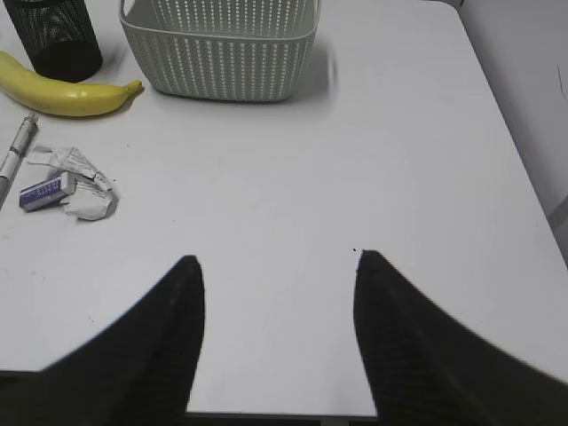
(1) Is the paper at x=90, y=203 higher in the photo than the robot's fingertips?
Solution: yes
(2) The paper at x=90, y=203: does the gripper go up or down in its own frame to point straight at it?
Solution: down
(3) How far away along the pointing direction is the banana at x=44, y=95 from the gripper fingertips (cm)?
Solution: 35.9 cm
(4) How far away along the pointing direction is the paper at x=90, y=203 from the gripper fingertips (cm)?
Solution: 26.6 cm
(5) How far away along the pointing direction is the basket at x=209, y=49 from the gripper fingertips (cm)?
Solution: 35.3 cm
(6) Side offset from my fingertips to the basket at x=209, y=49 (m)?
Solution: left by 0.064 m
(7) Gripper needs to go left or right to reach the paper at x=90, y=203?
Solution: left
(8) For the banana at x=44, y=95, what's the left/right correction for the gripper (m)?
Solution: left by 0.236 m
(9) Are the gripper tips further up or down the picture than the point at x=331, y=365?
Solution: up
